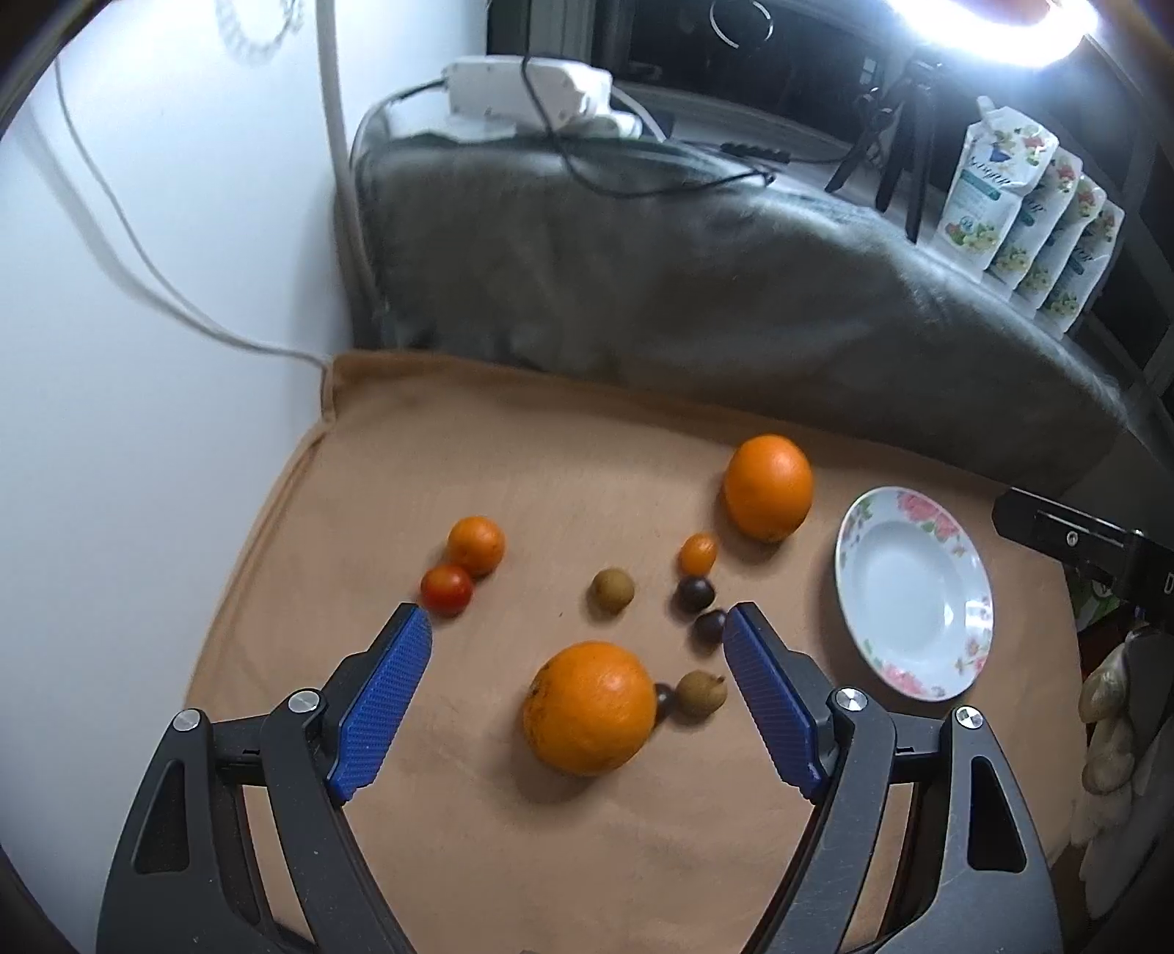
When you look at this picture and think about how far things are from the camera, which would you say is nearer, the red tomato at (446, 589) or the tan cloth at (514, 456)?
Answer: The red tomato is nearer the lens.
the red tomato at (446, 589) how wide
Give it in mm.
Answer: Maybe 33 millimetres.
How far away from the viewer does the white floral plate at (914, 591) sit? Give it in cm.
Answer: The white floral plate at (914, 591) sits about 29.0 centimetres away.
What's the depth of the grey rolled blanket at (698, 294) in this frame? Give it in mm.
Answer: Somewhere near 285 millimetres.
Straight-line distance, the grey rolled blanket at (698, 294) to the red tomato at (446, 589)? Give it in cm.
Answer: I get 25.5 centimetres.
